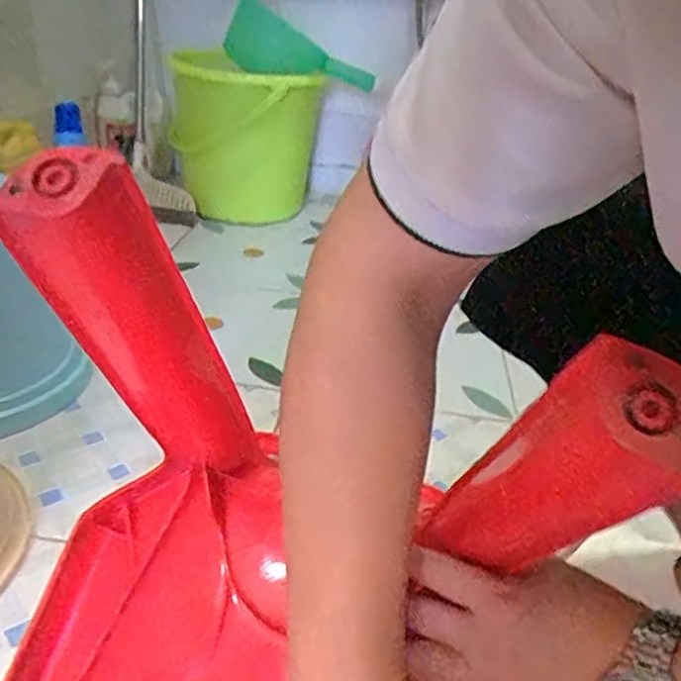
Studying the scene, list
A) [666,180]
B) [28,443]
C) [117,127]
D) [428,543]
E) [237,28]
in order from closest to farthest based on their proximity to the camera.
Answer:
[666,180] < [428,543] < [28,443] < [237,28] < [117,127]

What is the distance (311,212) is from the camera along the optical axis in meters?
1.474

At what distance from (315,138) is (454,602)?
1.230 m

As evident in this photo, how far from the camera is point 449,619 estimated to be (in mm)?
368

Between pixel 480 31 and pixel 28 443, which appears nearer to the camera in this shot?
pixel 480 31

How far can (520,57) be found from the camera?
0.238m

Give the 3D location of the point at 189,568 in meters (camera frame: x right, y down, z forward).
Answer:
(-0.095, 0.143, 0.414)

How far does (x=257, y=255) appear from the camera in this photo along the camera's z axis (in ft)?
4.281

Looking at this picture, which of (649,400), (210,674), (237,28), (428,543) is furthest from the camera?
(237,28)

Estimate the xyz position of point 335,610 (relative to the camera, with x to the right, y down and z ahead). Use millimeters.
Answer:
(-3, 133, 326)

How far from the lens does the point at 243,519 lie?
0.418 m

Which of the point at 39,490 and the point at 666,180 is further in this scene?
the point at 39,490

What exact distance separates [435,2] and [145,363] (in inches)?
45.37

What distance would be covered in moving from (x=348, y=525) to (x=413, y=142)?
0.612ft

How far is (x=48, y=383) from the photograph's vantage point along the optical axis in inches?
30.67

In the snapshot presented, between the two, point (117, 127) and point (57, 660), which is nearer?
point (57, 660)

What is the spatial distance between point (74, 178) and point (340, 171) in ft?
4.659

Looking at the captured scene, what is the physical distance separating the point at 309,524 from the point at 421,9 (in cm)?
117.0

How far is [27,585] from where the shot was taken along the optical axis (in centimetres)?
57.7

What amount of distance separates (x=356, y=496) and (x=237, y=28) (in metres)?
1.007

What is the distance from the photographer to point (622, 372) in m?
0.182

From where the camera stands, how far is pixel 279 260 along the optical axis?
1.328 m

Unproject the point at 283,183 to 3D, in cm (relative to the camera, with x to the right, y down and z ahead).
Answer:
(-12.2, -33.8, 142.3)
